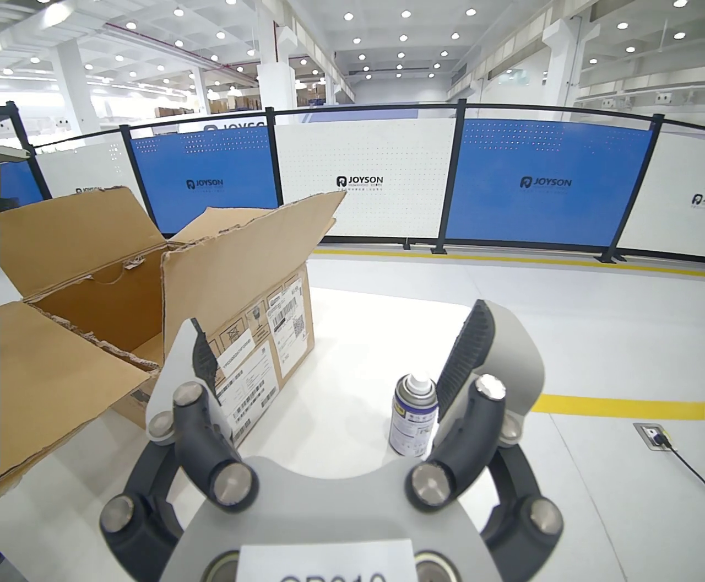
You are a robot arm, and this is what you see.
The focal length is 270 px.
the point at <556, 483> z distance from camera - 79.3 centimeters.
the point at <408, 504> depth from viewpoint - 6.2 centimeters.
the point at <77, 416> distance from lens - 16.8 centimeters.
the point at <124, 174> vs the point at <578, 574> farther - The point at <124, 174>.
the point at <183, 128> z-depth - 219.3 centimeters.
